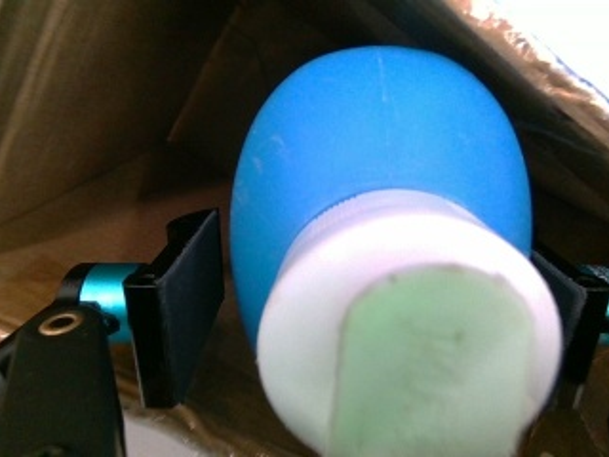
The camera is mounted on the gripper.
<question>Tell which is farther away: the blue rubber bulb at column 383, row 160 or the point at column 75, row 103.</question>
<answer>the point at column 75, row 103</answer>
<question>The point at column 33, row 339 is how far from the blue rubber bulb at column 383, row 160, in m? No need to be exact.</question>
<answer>0.06 m</answer>
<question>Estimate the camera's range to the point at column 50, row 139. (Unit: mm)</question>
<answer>102 mm</answer>
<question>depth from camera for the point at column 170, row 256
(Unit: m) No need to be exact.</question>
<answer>0.08 m</answer>
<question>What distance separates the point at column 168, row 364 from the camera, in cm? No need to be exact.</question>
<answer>7 cm</answer>
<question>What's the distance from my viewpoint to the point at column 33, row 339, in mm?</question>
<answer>61 mm</answer>
